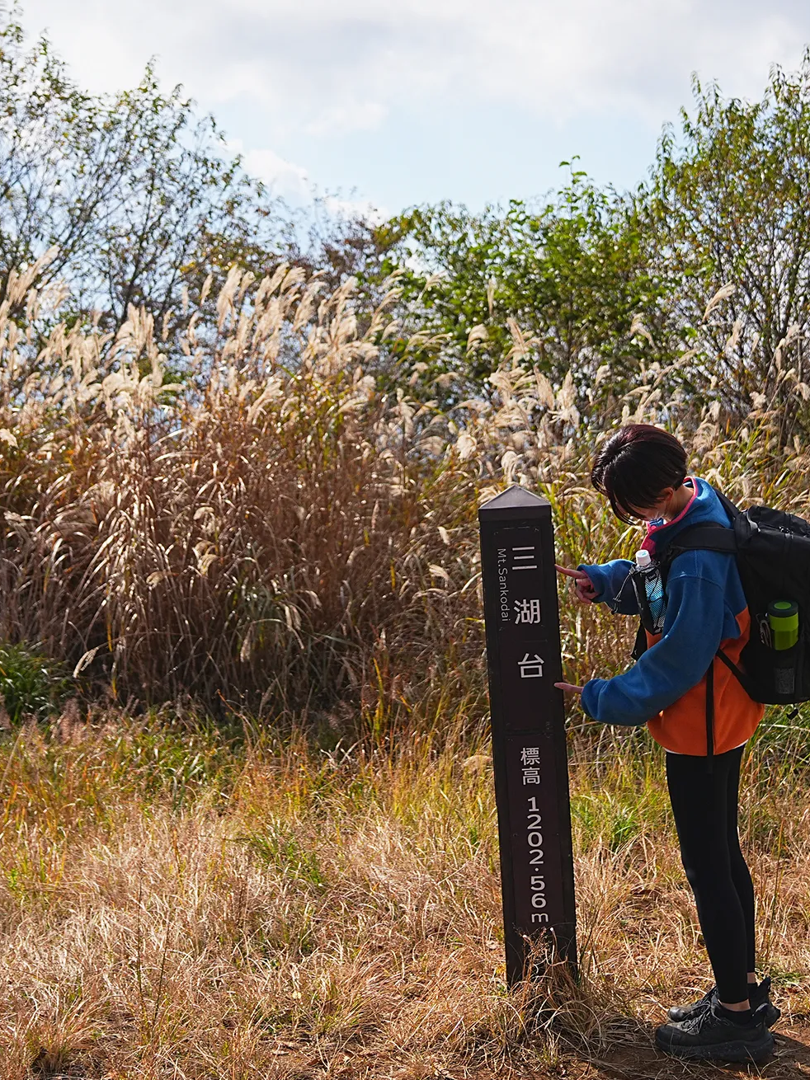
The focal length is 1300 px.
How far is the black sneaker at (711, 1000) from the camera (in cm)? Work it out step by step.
Opposite edges: (668, 1020), (772, 997)
Real size parallel to the image plane: about 25.5 cm
Apparent size = sqrt((772 - 668)^2 + (1020 - 997)^2) = 107 px
Depth = focal length * real size / apparent size = 1300 * 25.5 / 107 = 309.8 cm
